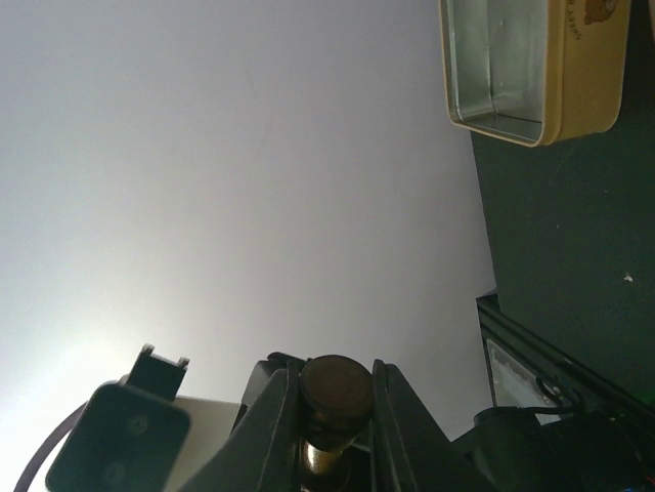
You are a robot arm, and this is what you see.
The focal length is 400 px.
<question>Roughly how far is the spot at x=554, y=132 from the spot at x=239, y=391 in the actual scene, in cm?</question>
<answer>57.2 centimetres</answer>
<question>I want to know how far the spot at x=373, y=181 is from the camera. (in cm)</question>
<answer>61.5 centimetres</answer>
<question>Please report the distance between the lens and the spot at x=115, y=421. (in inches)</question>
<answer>6.1 inches</answer>
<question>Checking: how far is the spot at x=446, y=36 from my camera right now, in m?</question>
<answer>0.422 metres</answer>
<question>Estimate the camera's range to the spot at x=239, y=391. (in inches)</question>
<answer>25.7 inches</answer>
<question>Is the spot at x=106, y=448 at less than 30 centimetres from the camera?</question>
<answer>yes</answer>
